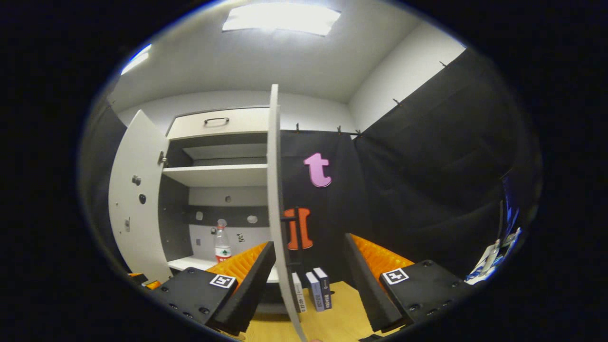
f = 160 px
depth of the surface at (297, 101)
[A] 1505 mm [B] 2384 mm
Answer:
B
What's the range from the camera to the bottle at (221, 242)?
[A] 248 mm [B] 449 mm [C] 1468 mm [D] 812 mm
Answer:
B
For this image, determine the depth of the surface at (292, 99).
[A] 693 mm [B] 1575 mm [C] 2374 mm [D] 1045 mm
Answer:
C
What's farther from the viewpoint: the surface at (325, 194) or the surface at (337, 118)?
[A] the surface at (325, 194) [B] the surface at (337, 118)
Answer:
B
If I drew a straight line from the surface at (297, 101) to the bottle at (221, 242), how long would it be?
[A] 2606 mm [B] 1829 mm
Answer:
A
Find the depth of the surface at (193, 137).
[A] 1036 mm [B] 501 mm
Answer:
B
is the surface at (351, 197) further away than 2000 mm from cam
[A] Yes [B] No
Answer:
B
